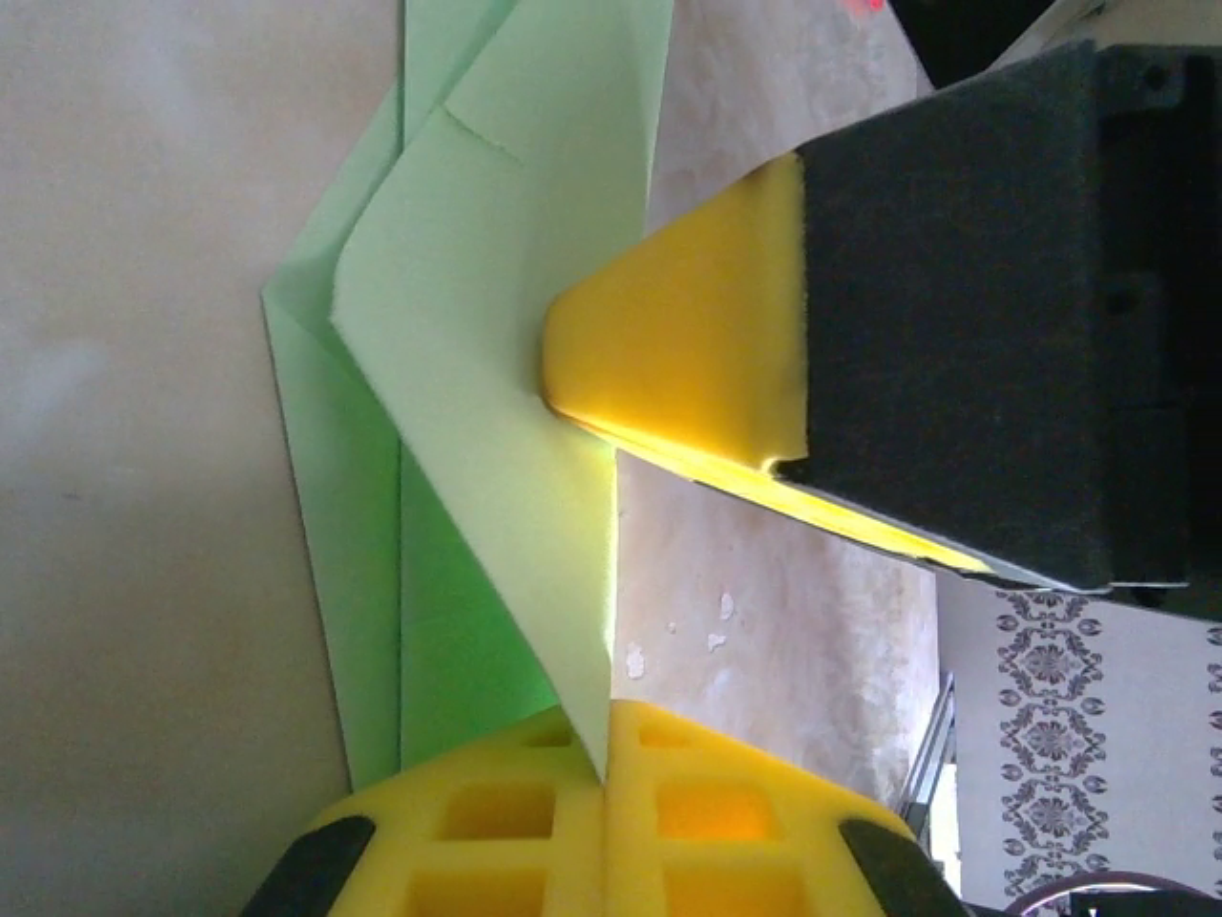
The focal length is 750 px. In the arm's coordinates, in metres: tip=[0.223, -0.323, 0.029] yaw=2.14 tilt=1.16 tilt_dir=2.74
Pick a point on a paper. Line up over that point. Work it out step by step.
Paper: at (516, 191)
Going straight down, the gripper lands at: (493, 722)
Error right in the picture ~ 0.001 m
Error up in the picture ~ 0.074 m
Picture right, in the arm's axes = (cos(yaw), sin(yaw)) = (cos(2.14), sin(2.14)) = (-0.539, 0.842)
Picture up, in the arm's axes = (-sin(yaw), cos(yaw)) = (-0.842, -0.539)
Move = error right * picture right + error up * picture up = 0.001 * (-0.539, 0.842) + 0.074 * (-0.842, -0.539) = (-0.063, -0.039) m
Goal = tip + move = (0.223, -0.323) + (-0.063, -0.039) = (0.160, -0.362) m
Distance to move = sqrt((-0.063)**2 + (-0.039)**2) = 0.074 m
Lined up before the move (within 0.02 m)? 0.074 >= 0.02, so no
